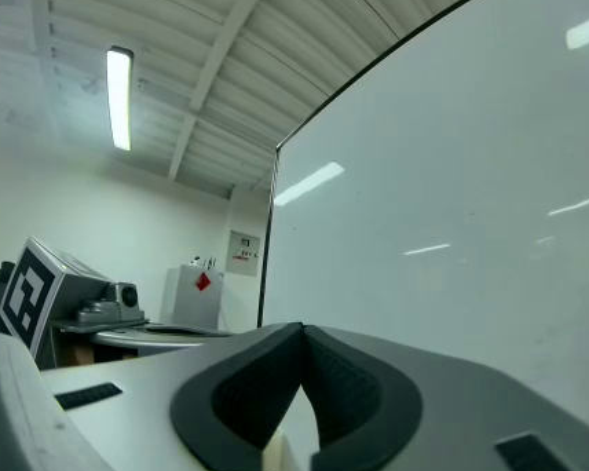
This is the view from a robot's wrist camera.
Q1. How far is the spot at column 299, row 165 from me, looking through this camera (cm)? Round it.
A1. 45 cm

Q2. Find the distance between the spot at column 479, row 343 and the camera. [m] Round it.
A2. 0.13 m

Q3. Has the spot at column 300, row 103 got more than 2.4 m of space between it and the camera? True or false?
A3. false

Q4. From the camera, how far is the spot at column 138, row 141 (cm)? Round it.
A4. 202 cm

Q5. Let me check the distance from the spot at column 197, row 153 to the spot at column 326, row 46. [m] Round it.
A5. 1.83 m

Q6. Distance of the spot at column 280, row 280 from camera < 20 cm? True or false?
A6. false

